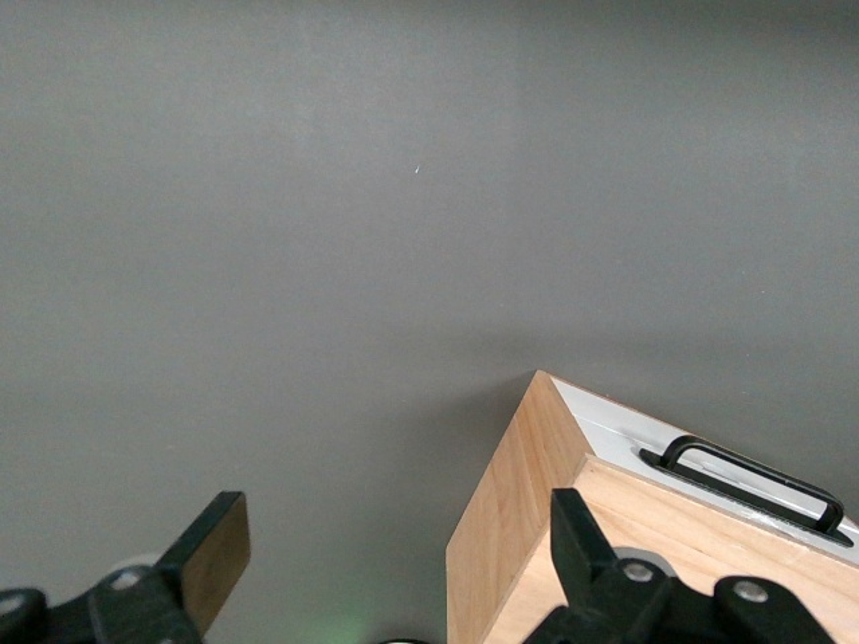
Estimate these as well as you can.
the handle at (776, 478) left-right offset (meters; use signs: + is right):
0.302
